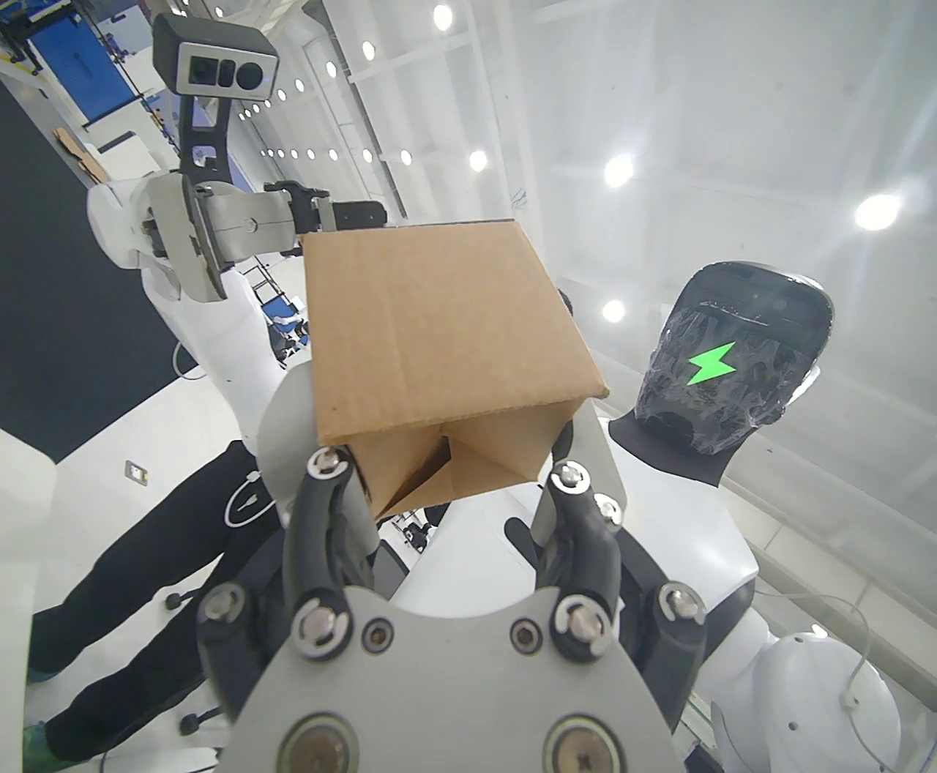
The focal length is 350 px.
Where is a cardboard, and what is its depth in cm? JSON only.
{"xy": [454, 363], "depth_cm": 9.2}
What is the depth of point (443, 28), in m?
3.58
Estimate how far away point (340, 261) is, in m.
0.10
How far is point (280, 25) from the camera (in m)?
4.92
